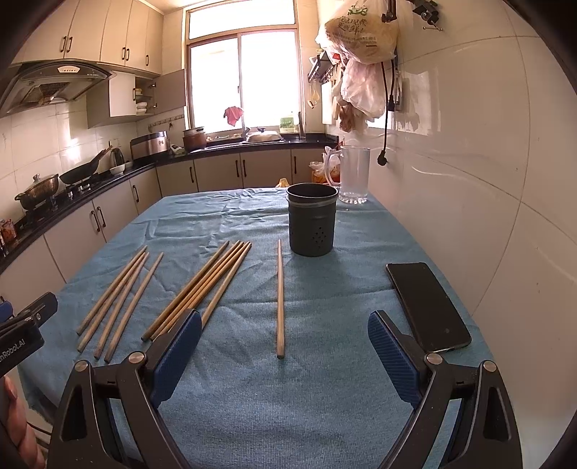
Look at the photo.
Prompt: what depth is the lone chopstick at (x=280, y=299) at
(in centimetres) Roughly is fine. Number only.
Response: 27

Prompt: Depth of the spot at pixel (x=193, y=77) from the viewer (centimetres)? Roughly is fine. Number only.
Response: 160

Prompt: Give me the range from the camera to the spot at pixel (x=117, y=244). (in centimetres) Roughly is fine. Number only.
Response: 42

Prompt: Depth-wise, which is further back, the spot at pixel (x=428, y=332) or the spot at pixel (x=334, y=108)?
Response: spot at pixel (x=334, y=108)

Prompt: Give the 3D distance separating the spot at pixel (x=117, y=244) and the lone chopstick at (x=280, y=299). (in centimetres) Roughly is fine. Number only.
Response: 42

